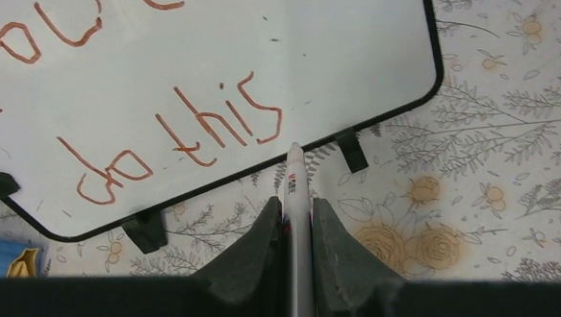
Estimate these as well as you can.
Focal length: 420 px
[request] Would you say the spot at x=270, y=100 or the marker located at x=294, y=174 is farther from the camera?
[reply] the spot at x=270, y=100
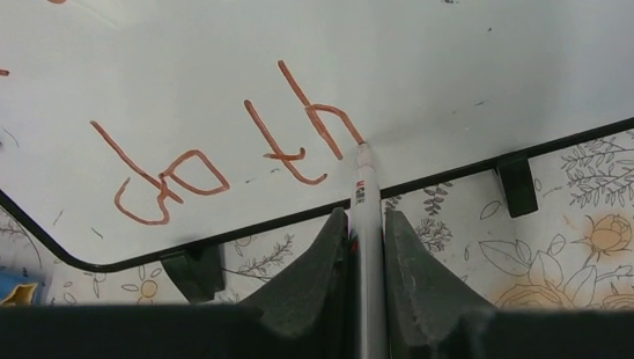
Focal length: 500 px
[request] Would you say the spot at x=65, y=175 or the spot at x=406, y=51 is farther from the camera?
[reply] the spot at x=65, y=175
